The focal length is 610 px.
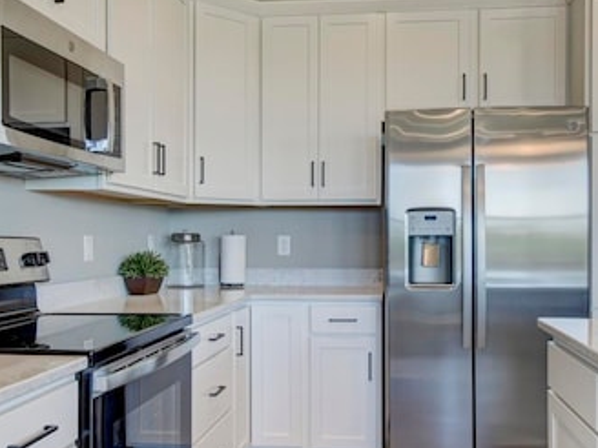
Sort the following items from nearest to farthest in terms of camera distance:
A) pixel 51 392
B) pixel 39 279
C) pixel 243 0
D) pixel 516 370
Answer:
1. pixel 51 392
2. pixel 39 279
3. pixel 516 370
4. pixel 243 0

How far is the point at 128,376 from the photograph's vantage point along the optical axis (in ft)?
5.37

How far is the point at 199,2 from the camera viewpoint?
3252 millimetres

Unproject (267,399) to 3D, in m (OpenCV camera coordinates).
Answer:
(-0.16, 0.89, 3.11)

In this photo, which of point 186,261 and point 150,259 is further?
point 186,261

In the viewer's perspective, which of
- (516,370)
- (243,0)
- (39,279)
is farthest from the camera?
(243,0)

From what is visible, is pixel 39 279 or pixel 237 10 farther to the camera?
pixel 237 10

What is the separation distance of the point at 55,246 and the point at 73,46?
0.85 metres

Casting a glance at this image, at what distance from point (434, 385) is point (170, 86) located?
1.87 meters

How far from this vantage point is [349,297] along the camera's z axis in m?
3.03

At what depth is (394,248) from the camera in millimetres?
2851

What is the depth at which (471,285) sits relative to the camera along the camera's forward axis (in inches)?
110

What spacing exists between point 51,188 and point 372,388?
68.9 inches

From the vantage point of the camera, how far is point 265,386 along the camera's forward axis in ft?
10.2

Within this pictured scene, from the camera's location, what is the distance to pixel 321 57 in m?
3.41

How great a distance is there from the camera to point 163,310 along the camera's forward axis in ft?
8.03

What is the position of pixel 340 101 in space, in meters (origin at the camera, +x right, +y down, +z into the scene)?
(0.23, -0.68, 3.39)

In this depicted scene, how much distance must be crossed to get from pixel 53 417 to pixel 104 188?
1121 millimetres

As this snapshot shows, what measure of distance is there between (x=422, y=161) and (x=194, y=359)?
4.47 feet

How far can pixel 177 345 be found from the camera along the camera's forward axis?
2.02m

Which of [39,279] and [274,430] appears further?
[274,430]

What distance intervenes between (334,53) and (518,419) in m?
2.11

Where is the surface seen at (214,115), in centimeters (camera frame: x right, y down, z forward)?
(-45, -58, 331)
